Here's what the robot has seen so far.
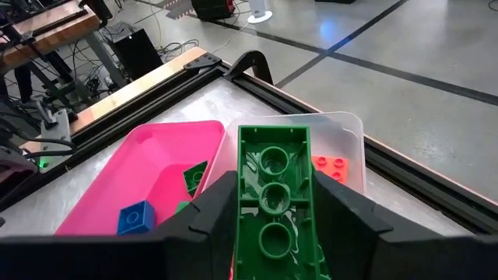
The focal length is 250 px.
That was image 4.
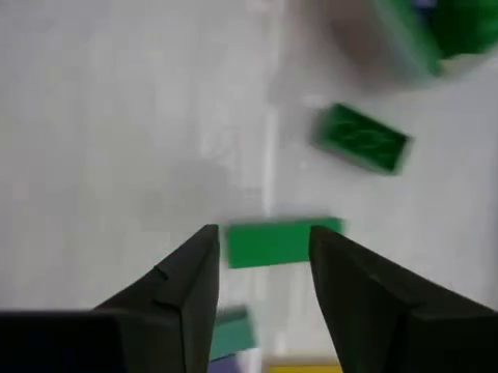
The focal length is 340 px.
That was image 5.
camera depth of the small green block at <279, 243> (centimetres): 25.2
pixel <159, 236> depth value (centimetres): 25.3
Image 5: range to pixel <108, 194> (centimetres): 24.7
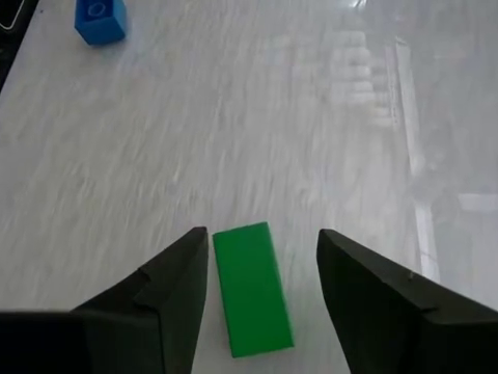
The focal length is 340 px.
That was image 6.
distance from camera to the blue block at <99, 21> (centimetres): 23.4
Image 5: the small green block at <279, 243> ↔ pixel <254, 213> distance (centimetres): 3.1
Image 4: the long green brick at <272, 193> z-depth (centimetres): 11.0
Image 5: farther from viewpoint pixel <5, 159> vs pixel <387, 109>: pixel <387, 109>
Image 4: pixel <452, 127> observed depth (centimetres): 125.2
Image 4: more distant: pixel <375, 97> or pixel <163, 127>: pixel <375, 97>
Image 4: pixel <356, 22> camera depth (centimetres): 229.2
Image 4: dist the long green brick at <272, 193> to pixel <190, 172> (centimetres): 20.0
